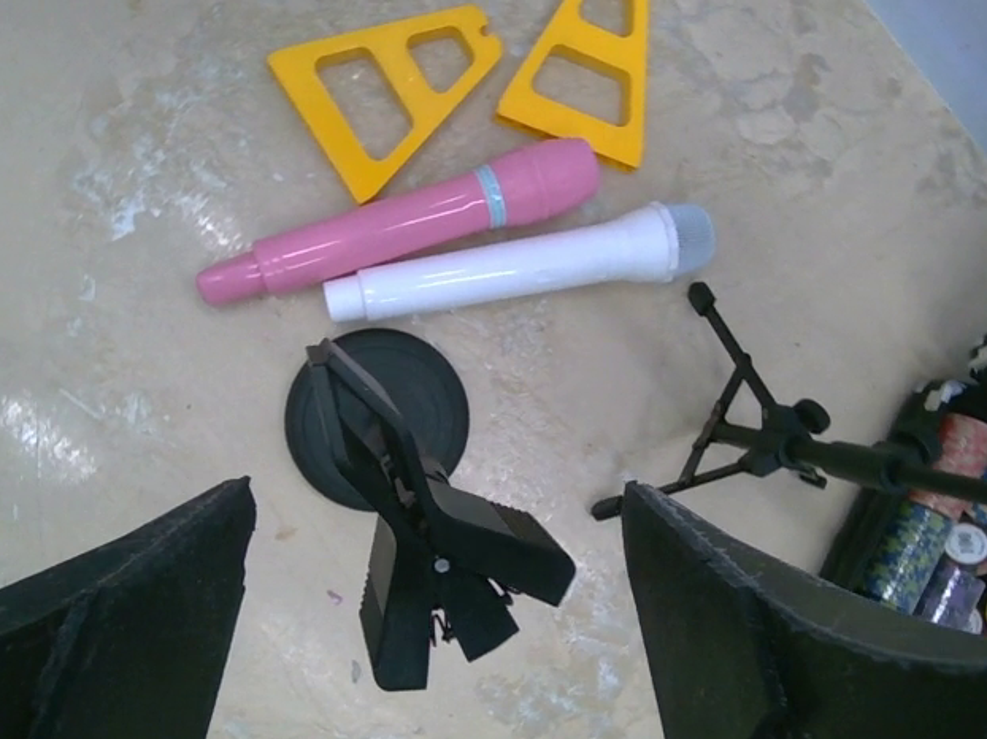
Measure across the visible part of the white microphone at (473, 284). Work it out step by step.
Actual size ≈ 22.9 cm
Edge pixels: (333, 317), (713, 230)
Size in pixels = √((713 − 333)² + (317 − 230)²) = 390 px
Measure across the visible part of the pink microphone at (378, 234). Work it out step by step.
Actual size ≈ 23.4 cm
Edge pixels: (201, 294), (595, 162)
Size in pixels = √((595 − 201)² + (294 − 162)²) = 416 px
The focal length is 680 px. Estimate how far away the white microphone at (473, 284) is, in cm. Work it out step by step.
Depth = focal length × actual size / size in pixels = 680 × 22.9 / 390 = 39.9 cm
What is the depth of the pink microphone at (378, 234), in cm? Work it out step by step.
Depth = focal length × actual size / size in pixels = 680 × 23.4 / 416 = 38.2 cm
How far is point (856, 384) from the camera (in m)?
0.481
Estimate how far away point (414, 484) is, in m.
0.142
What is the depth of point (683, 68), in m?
0.442
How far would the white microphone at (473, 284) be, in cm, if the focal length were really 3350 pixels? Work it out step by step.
Depth = focal length × actual size / size in pixels = 3350 × 22.9 / 390 = 196.7 cm
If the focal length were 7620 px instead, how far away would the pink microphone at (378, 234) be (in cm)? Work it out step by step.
Depth = focal length × actual size / size in pixels = 7620 × 23.4 / 416 = 428.6 cm
